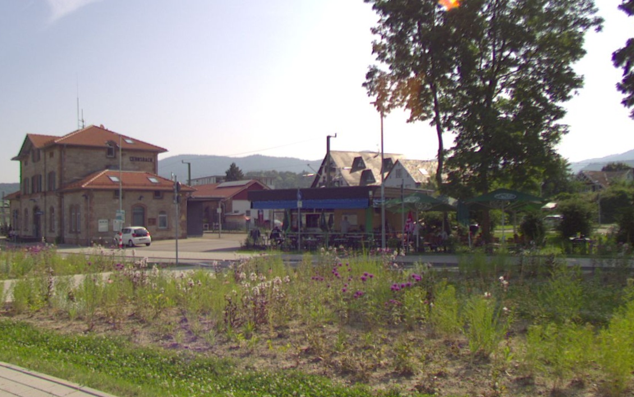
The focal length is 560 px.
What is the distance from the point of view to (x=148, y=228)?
1797 inches

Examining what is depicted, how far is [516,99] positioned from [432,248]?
337 inches

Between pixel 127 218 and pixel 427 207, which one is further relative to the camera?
pixel 127 218

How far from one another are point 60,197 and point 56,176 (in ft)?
6.51

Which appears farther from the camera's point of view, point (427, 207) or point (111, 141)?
point (111, 141)

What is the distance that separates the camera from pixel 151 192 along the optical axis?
4576 cm

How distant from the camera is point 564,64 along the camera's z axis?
29.4 metres

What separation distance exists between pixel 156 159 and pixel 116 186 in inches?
386

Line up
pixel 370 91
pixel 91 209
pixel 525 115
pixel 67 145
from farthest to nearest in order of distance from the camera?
1. pixel 67 145
2. pixel 91 209
3. pixel 370 91
4. pixel 525 115

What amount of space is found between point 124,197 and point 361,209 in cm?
2051

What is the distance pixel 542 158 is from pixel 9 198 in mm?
53734

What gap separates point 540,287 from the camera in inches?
452

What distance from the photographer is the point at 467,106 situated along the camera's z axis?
95.3 feet

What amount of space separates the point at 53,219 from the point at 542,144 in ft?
130

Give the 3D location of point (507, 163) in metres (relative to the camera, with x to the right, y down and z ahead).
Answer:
(8.36, -1.50, 26.82)

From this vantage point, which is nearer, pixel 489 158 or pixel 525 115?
pixel 489 158

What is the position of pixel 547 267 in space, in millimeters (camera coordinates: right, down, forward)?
(4750, 1400, 12700)

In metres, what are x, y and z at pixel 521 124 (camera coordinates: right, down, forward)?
(9.26, -3.34, 27.78)

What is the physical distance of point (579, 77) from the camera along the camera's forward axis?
28915 millimetres

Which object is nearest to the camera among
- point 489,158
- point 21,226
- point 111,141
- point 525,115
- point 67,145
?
point 489,158

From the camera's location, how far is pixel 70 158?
46977 mm

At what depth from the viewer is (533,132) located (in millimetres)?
25948

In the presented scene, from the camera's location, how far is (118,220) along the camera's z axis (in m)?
37.7
